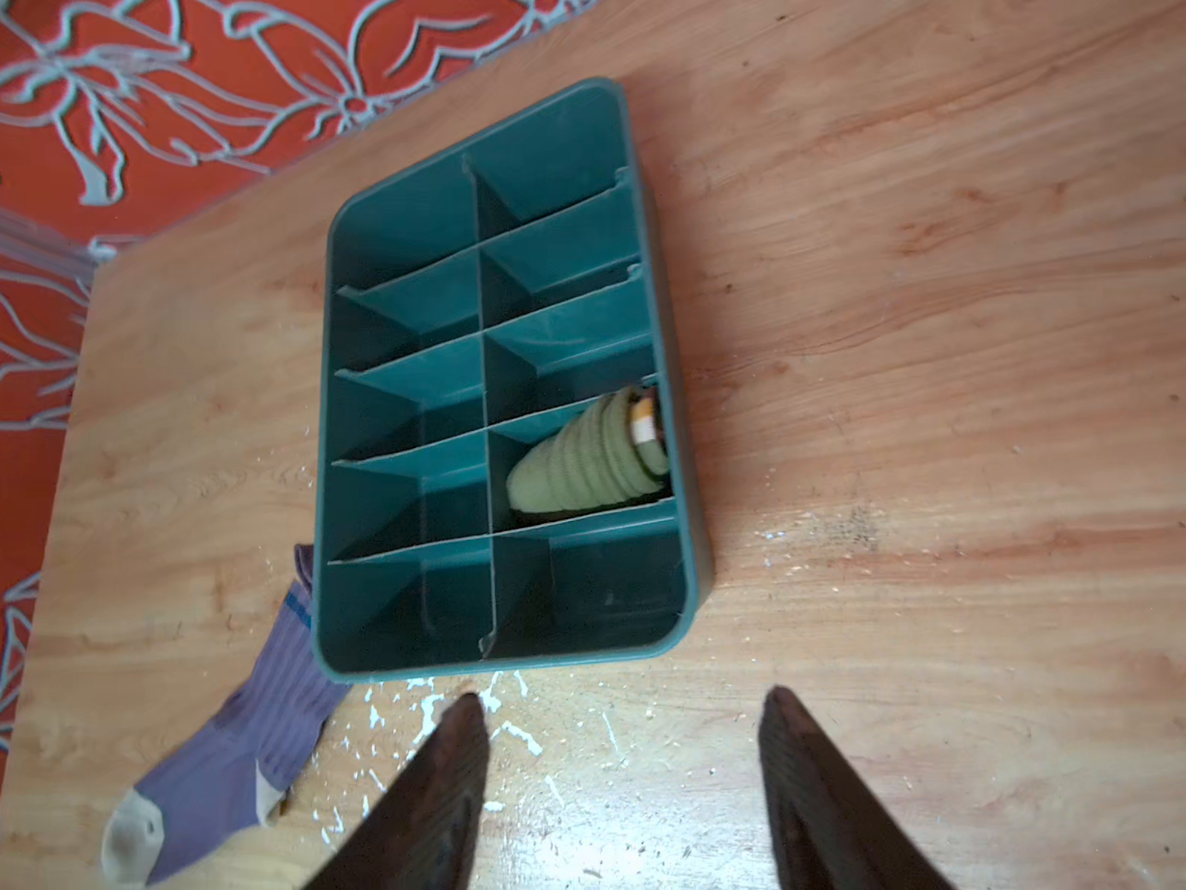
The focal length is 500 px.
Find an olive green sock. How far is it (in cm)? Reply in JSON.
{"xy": [581, 463], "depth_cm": 26.0}
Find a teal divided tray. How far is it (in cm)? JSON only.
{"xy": [394, 222], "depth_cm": 37.2}
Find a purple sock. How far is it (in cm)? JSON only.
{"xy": [238, 756], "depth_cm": 39.3}
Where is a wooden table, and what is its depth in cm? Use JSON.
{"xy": [1009, 385], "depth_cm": 26.0}
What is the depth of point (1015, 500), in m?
0.250
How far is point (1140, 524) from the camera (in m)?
0.231
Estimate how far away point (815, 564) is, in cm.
27.8
